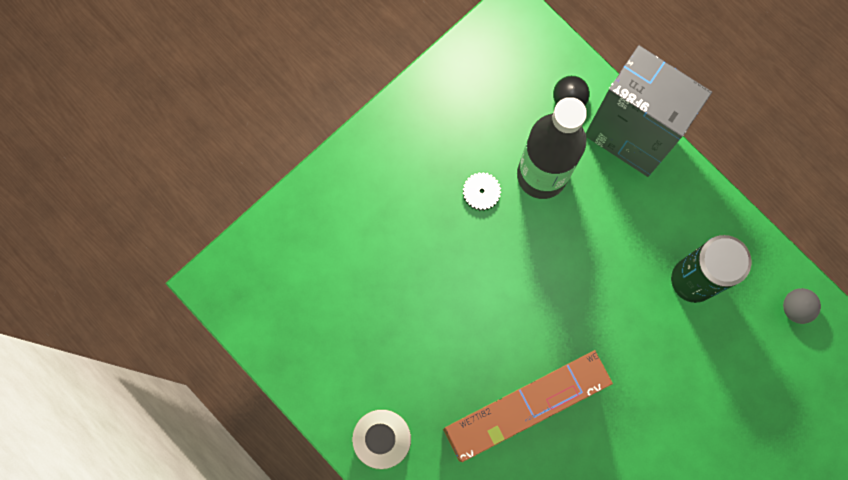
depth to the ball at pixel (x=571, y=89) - 122cm.
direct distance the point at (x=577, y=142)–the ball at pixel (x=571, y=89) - 16cm.
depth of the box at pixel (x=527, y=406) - 110cm.
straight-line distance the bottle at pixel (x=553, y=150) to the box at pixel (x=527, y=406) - 26cm.
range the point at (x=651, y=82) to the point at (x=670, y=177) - 18cm.
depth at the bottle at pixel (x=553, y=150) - 108cm.
